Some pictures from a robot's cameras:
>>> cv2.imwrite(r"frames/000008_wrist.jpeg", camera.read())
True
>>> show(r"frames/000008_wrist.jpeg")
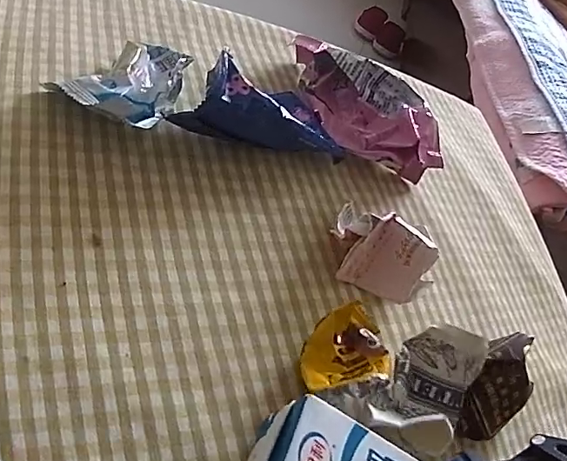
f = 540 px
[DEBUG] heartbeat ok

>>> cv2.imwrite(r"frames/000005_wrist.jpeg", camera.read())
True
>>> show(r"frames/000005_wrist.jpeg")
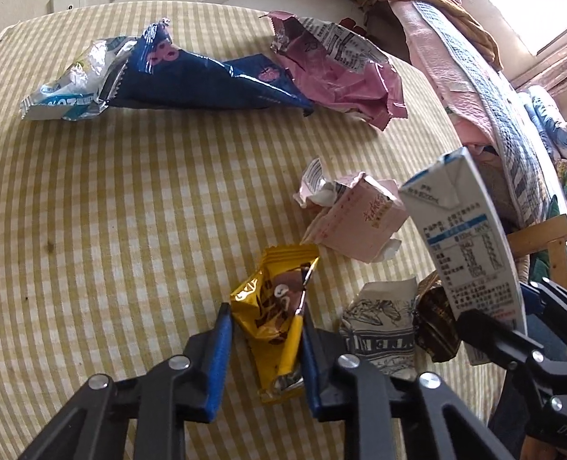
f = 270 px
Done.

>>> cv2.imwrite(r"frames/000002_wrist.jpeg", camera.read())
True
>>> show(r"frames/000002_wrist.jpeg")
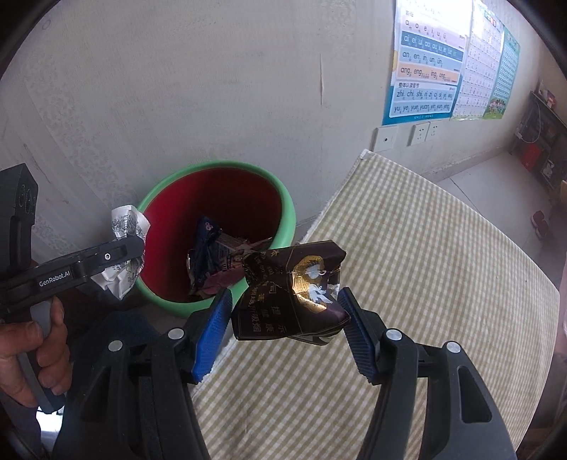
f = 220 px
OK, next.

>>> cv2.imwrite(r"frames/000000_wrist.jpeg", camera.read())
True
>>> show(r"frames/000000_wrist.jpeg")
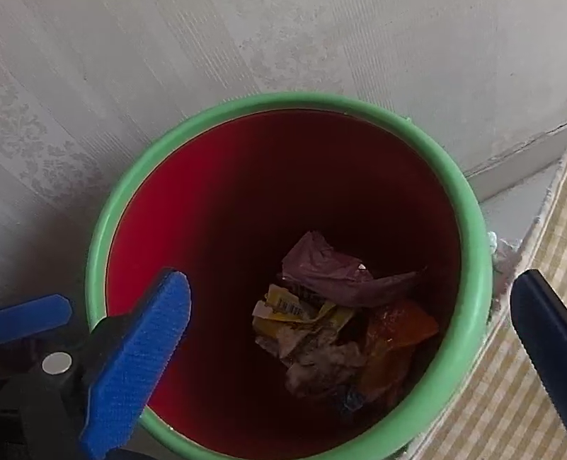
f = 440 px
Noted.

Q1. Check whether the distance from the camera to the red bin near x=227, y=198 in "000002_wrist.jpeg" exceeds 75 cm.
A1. No.

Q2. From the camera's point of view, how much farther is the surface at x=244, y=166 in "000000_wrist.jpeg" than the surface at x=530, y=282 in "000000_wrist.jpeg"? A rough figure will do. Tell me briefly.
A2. 25 cm more distance.

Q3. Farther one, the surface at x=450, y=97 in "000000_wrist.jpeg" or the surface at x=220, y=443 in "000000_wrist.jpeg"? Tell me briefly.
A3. The surface at x=450, y=97 in "000000_wrist.jpeg" is farther.

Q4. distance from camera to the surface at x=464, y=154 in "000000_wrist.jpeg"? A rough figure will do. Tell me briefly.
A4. Looks like 58 cm.

